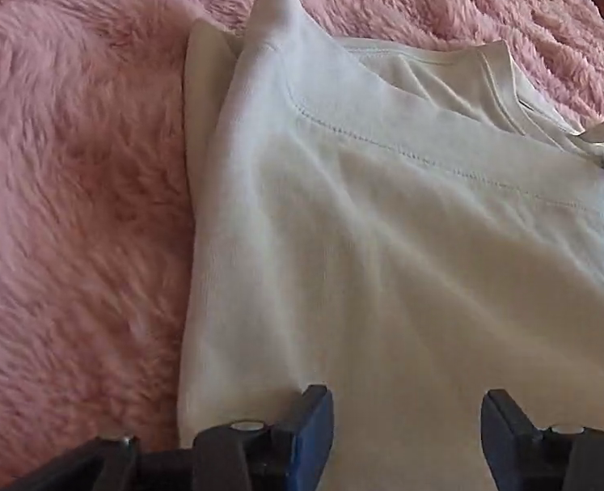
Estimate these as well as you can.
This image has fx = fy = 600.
Query: what's the real distance the point at [563, 284] to the point at [219, 228]
No need to be exact.
Result: Roughly 14 centimeters.
Query: What's the range from the camera to the point at [219, 228]? No need to be exact.
Result: Roughly 17 centimeters.
Query: Estimate the distance that separates the point at [422, 57] and the point at [195, 120]. No need to be exact.
Result: Roughly 18 centimeters.
Query: Tell me the distance from the viewpoint to the point at [361, 173]. No need to be exact.
Result: Roughly 23 centimeters.
Query: Please compare the point at [496, 69] and the point at [195, 120] and say which is nearer to the camera.
Result: The point at [195, 120].
